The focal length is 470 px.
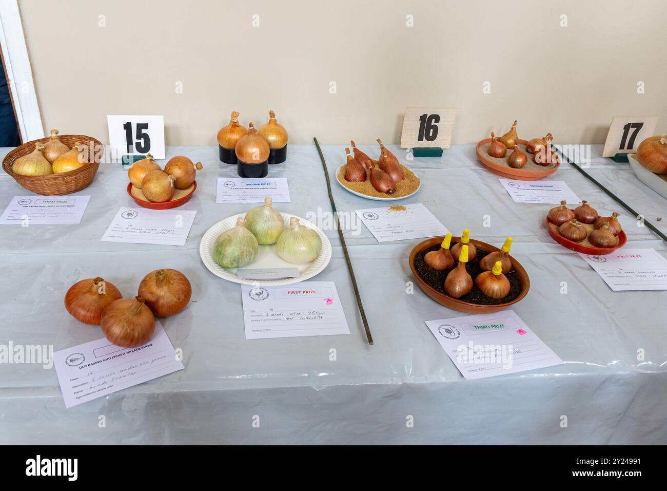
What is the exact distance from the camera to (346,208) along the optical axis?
1.26 meters

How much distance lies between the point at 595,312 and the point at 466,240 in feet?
1.01

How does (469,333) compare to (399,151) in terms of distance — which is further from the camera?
(399,151)

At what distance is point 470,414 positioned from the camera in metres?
0.87

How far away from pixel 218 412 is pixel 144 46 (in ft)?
3.66

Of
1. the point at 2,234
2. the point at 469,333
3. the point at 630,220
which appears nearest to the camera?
the point at 469,333

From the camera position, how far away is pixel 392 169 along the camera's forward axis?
4.43 feet

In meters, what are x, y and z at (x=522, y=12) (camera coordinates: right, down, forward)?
(0.60, -0.74, 1.48)

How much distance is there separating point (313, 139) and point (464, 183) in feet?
1.78

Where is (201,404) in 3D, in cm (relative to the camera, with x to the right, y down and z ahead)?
(-22, 27, 78)

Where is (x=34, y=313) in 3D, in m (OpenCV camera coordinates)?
(-0.55, 0.12, 0.85)

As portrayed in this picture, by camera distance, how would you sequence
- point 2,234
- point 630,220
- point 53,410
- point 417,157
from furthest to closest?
point 417,157, point 630,220, point 2,234, point 53,410

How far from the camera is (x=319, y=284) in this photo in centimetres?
98

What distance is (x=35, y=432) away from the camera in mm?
751

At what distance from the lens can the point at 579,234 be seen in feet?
3.76

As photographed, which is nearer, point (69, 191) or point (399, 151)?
point (69, 191)

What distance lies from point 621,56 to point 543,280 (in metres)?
1.06

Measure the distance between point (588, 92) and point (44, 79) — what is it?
1.80 meters

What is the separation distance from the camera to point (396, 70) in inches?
60.3

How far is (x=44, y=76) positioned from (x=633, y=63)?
1.93 metres

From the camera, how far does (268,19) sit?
4.56 feet

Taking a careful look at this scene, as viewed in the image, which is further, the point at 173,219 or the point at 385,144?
the point at 385,144
